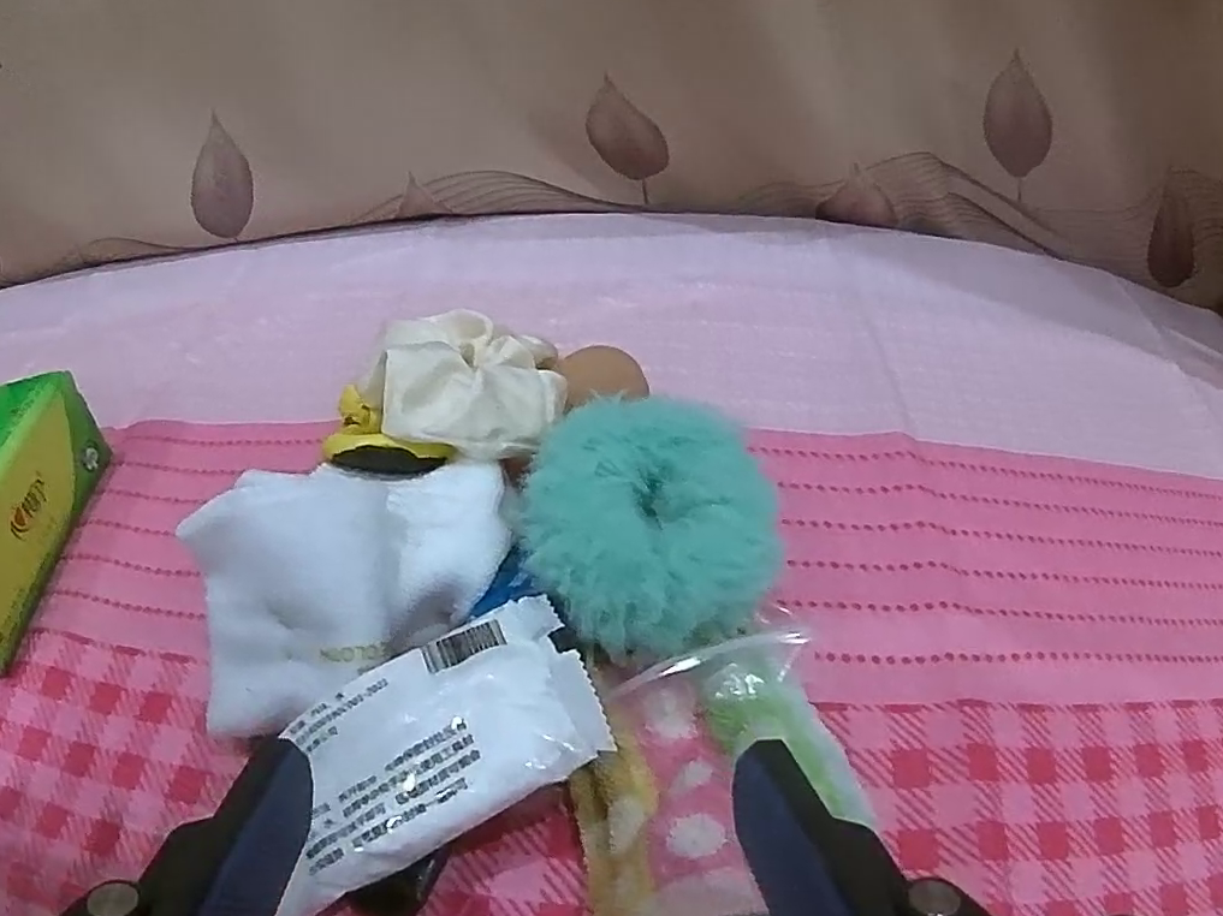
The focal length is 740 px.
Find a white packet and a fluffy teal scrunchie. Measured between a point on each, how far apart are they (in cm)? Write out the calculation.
White packet: at (450, 732), depth ≈ 17.8 cm
Fluffy teal scrunchie: at (649, 531), depth ≈ 19.7 cm
Difference across the image ≈ 7.2 cm
Depth difference = 19.7 - 17.8 = 1.9 cm
Straight-line distance = √(difference across the image² + depth difference²) = √(7.2² + 1.9²) = 7.4 cm
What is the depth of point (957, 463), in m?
0.27
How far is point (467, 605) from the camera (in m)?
0.23
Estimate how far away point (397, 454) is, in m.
0.24
